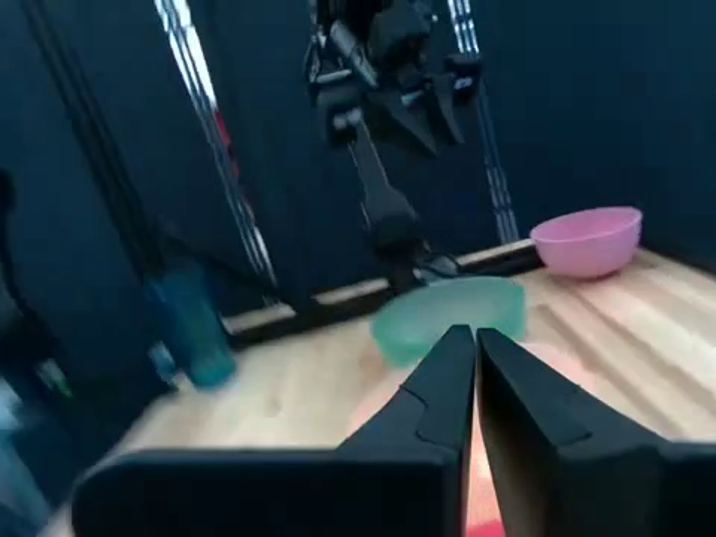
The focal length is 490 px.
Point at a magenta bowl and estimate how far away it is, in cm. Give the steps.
Location: (586, 240)
Endpoints: (534, 242), (637, 242)
Span in the image = 637 - 534 = 103 px
Real span ≈ 13.7 cm
Depth = focal length · real span / span in the image = 490 · 13.7 / 103 = 65.2 cm
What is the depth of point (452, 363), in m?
0.08
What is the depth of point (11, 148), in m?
1.20
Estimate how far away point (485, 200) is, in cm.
166.9
